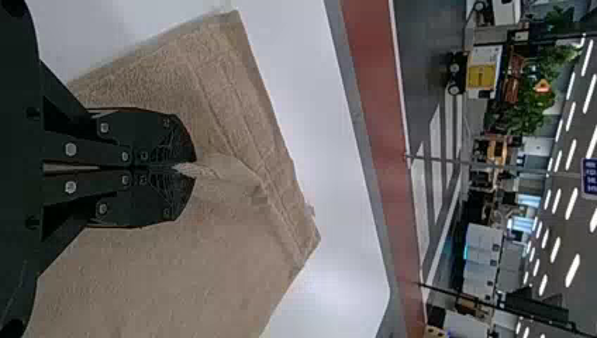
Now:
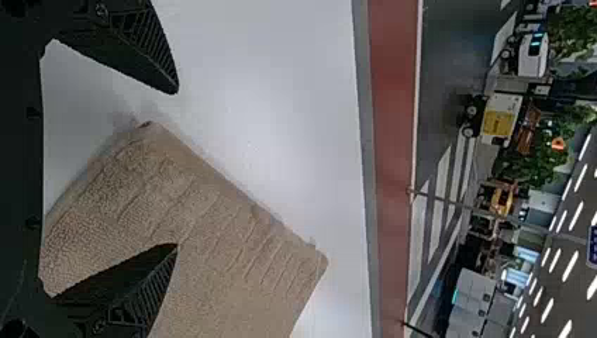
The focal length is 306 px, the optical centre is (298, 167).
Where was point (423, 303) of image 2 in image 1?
[436, 263]
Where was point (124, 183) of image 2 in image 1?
hidden
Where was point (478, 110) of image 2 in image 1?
[460, 67]
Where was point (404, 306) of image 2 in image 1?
[419, 268]
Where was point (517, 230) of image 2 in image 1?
[516, 178]
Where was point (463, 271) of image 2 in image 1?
[470, 226]
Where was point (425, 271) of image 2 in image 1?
[434, 232]
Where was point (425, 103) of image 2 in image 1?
[408, 68]
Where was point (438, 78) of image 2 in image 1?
[416, 41]
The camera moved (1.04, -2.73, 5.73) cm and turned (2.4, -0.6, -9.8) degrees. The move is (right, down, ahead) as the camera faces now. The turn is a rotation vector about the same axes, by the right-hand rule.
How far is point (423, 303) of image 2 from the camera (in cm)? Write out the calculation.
Same point in image 1: (436, 263)
Lens distortion: small
With the camera's turn undone = (436, 263) rotated by (-2.4, 0.6, 9.8) degrees = (422, 301)
Disparity in y = 301 - 303 = -2 px, too small to triangulate
Depth ≈ 585.0 cm
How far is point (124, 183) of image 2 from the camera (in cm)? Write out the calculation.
Same point in image 1: hidden, so can't triangulate
Depth ≈ 19.1 cm
